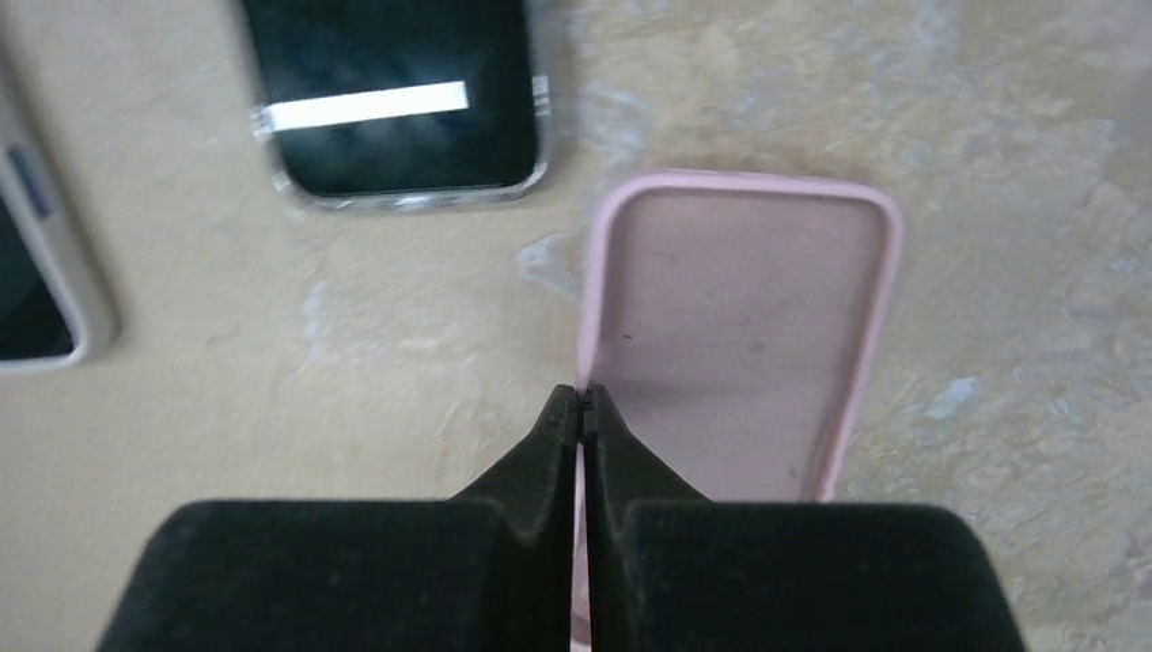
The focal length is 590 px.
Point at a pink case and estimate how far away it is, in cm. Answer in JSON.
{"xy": [746, 261], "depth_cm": 15.5}
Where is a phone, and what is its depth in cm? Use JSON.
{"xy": [401, 112], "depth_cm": 14.1}
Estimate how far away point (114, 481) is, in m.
0.21
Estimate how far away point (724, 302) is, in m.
0.16
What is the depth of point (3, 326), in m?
0.17
